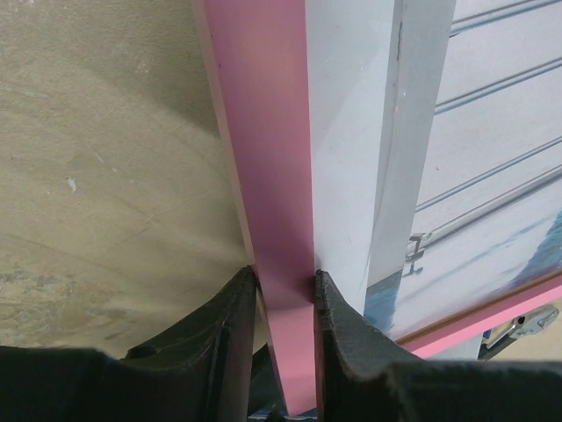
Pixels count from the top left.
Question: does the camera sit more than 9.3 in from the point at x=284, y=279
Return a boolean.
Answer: False

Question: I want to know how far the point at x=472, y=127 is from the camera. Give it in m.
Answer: Roughly 0.176 m from the viewpoint.

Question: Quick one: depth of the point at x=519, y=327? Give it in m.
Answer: It's 0.392 m away.

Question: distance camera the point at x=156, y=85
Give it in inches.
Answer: 5.8 in, roughly.

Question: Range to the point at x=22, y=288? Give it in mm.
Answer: 211 mm.

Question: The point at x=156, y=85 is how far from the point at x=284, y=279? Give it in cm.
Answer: Around 8.8 cm, point to point.

